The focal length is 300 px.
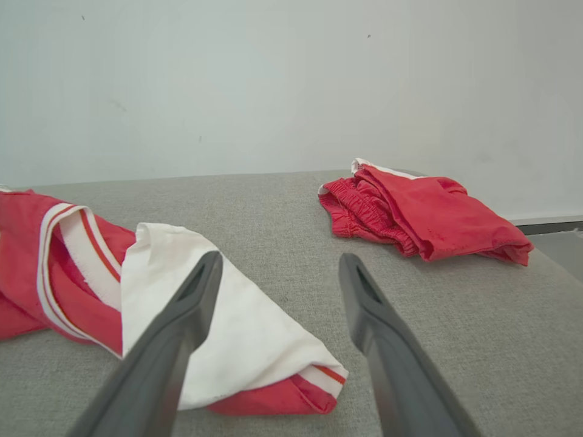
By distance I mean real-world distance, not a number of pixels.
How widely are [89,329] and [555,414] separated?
0.883 feet

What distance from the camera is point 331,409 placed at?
16.5 cm

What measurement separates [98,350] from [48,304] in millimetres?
41

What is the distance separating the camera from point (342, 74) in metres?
0.647

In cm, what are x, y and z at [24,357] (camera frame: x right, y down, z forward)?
(-16.8, 8.8, 17.7)

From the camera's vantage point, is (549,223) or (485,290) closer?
(485,290)

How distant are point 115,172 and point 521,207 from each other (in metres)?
1.109

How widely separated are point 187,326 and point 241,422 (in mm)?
114

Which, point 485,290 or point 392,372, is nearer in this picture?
point 392,372

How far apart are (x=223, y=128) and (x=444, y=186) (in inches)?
19.64

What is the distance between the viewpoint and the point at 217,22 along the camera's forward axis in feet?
1.882

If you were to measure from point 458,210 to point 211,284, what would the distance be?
0.266 m

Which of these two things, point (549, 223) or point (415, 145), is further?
point (549, 223)

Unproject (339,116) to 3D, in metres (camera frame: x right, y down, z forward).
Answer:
(0.109, -0.235, 0.691)

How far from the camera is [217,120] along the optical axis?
0.665 metres

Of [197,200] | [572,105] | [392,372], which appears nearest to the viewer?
[392,372]

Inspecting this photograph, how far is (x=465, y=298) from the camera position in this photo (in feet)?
0.770

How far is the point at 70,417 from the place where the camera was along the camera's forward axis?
15.4cm

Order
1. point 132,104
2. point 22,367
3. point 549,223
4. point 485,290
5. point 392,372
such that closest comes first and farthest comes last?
point 392,372 < point 22,367 < point 485,290 < point 132,104 < point 549,223

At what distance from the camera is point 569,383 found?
0.593 ft

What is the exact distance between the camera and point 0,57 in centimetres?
55.0

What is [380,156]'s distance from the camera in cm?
75.0

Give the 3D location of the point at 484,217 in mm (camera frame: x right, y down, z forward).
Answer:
(175, -1, 275)
